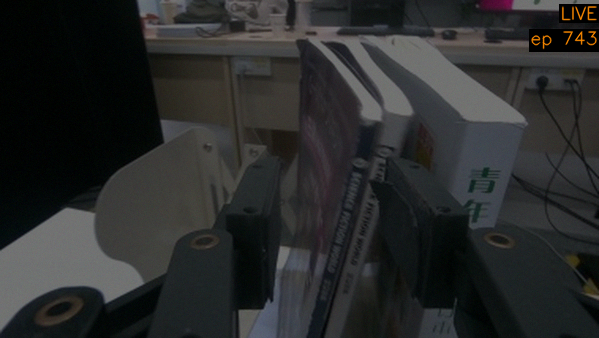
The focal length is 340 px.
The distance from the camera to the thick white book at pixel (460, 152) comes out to 0.09 meters.
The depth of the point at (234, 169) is 1.83 meters.
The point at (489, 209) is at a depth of 0.09 meters.
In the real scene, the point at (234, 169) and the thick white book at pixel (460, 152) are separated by 1.79 meters, point to point.
